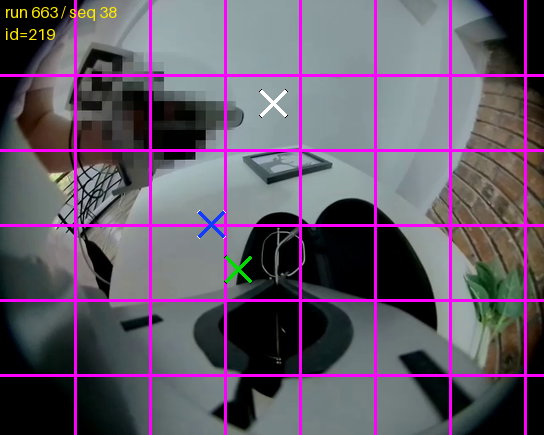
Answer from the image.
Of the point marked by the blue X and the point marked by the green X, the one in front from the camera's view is the point marked by the green X.
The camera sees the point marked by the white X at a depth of 18.8 inches.
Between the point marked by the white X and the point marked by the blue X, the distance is 24.4 inches.
